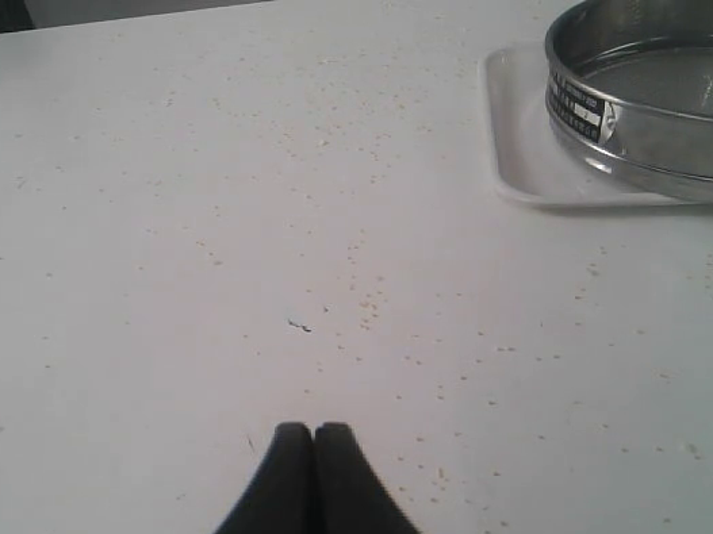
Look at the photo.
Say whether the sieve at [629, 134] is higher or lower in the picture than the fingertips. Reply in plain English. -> The sieve at [629, 134] is higher in the picture.
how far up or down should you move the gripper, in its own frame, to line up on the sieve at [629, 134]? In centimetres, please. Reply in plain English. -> It's 2.8 centimetres up.
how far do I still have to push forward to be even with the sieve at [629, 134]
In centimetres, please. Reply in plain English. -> That'd be 25.4 centimetres.
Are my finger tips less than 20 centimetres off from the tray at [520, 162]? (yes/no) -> No.
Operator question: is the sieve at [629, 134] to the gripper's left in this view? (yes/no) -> No.
